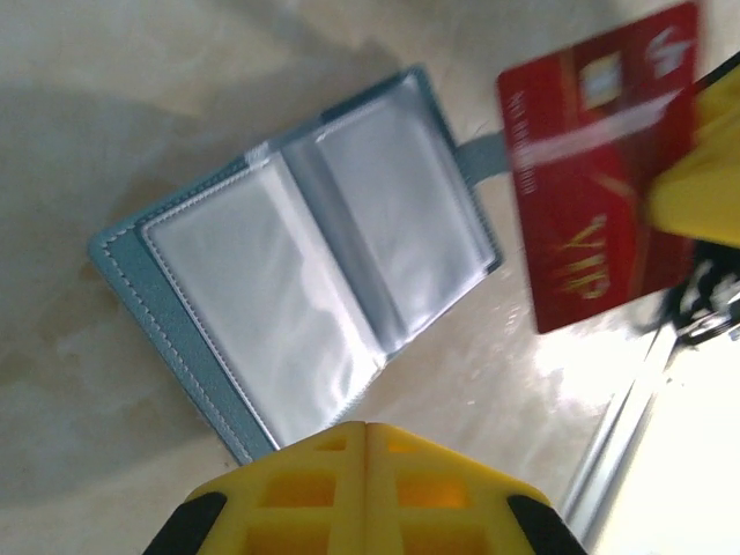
[request] If someone wrote a minus sign in front of their answer for the length of the card holder at (286, 274) minus the length of the red credit card at (599, 110), did they err?
[reply] yes
[request] Which item needs only a narrow doorway for the arm to carry it through, the card holder at (286, 274) or the red credit card at (599, 110)?
[reply] the red credit card
